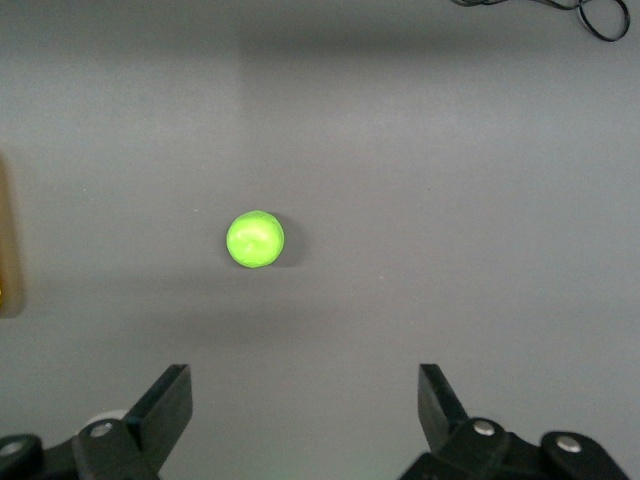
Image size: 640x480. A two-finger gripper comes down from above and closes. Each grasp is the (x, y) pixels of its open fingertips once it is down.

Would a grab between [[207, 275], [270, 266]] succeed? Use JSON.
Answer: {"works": false, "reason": "slips"}

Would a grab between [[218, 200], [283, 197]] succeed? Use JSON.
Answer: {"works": false, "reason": "misses"}

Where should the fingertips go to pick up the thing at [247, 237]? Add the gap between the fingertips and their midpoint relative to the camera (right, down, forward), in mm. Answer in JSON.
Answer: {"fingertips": [[231, 216], [279, 261]], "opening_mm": 90, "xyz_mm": [-91, -3, 530]}

